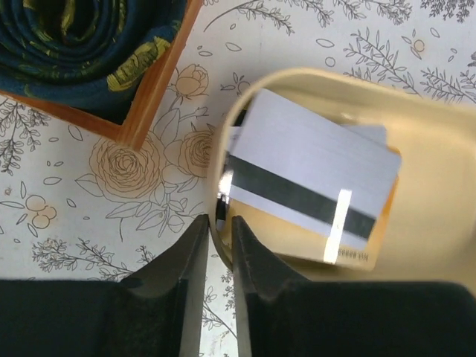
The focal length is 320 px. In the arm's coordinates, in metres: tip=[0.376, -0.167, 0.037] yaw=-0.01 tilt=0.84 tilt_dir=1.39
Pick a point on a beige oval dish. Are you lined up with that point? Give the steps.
Beige oval dish: at (461, 238)
Going straight down, the gripper lands at: (219, 221)
Gap right in the image ≈ 0.162 m
Gap up in the image ≈ -0.019 m
Image right, in the arm's axes = (cos(yaw), sin(yaw)) = (cos(-0.01), sin(-0.01)) = (1.000, -0.010)
Image up, in the arm's axes = (-sin(yaw), cos(yaw)) = (0.010, 1.000)
Move = gap right × image right + gap up × image up = 0.162 × (1.000, -0.010) + (-0.019) × (0.010, 1.000) = (0.162, -0.021) m
New position = tip + move = (0.376, -0.167) + (0.162, -0.021) = (0.538, -0.188) m
Distance to move = √(0.162² + (-0.021)²) = 0.163 m
Lined up (within 0.02 m)? 0.163 ≥ 0.02, so no
